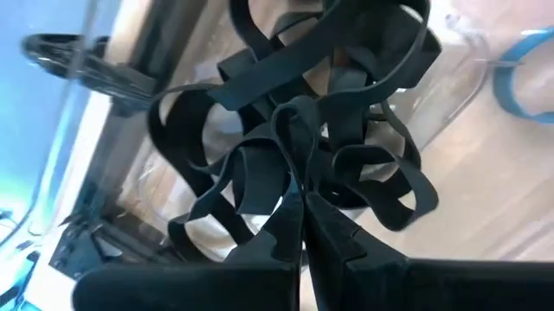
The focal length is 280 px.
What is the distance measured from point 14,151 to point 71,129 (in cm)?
8.4

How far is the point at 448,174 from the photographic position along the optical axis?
0.173 metres

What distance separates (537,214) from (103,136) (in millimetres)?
280

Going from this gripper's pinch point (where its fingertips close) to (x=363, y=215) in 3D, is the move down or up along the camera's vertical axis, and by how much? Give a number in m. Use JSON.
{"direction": "down", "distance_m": 0.021}

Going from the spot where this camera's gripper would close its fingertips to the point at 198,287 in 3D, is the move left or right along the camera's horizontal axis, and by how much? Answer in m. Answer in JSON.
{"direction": "left", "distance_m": 0.020}

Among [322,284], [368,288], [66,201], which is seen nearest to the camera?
[368,288]

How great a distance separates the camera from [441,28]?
144 millimetres

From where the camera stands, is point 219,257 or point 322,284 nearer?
point 322,284

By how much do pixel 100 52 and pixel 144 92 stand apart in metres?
0.037

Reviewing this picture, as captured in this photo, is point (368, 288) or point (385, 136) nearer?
point (368, 288)

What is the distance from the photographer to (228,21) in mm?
159

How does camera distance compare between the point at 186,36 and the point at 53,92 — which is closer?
the point at 186,36

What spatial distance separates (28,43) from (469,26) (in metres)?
0.231

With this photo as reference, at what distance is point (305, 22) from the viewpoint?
142 mm

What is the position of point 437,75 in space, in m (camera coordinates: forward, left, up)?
(0.152, -0.087, 0.045)

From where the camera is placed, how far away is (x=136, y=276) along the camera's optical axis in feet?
0.114

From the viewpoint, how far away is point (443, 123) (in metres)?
0.162

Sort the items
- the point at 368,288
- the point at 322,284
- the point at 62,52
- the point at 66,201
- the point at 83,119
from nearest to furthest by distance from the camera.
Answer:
the point at 368,288
the point at 322,284
the point at 62,52
the point at 83,119
the point at 66,201

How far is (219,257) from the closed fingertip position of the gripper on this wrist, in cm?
13.5

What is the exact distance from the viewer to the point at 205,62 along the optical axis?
0.170 meters

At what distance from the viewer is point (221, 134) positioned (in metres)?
0.184

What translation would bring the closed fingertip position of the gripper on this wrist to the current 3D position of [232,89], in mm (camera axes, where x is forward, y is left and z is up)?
(20, 32, 51)

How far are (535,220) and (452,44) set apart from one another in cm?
12.5

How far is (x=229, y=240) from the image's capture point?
213 millimetres

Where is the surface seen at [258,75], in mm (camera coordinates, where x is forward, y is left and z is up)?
(125, 9, 37)

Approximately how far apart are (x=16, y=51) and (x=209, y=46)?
0.142 meters

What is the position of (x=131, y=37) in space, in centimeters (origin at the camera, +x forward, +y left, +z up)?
(15.4, 8.2, 6.7)
